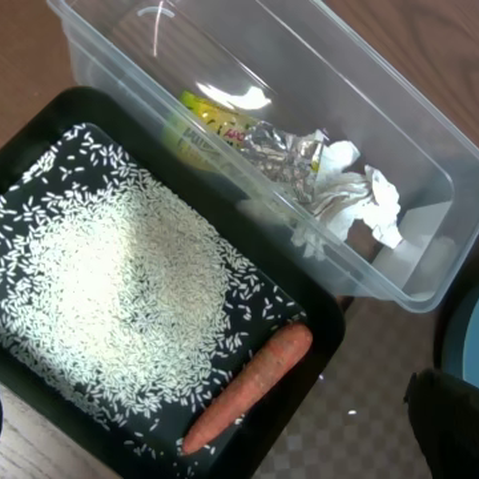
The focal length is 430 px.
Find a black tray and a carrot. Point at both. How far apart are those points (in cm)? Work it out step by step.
Black tray: pixel (81, 105), depth ~ 32.0 cm
Carrot: pixel (285, 347), depth ~ 32.2 cm
Offset across the image ~ 23.5 cm
Depth offset = 32.2 - 32.0 = 0.2 cm
Distance = sqrt(offset across the image**2 + depth offset**2) = sqrt(23.5**2 + 0.2**2) = 23.5 cm
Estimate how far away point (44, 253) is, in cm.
31.4
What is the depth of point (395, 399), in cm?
36.6
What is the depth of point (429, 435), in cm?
8.9
